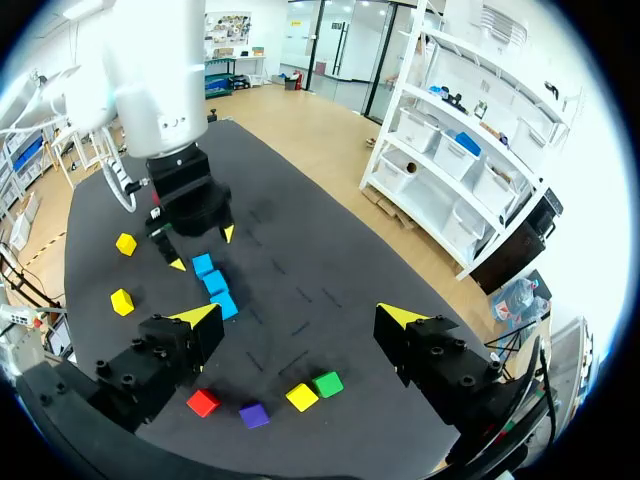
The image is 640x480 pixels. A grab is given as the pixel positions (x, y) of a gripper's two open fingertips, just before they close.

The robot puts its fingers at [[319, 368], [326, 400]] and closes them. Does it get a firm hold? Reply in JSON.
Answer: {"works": true}

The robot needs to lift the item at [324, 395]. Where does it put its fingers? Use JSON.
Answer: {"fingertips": [[307, 392], [340, 375]]}

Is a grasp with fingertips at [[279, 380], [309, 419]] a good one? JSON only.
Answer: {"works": true}

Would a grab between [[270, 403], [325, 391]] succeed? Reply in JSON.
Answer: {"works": false, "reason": "blocked"}

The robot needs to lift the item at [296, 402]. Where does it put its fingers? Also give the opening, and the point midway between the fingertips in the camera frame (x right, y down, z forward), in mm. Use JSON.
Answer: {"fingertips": [[288, 385], [310, 409]], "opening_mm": 50, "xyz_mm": [-10, 229, 230]}

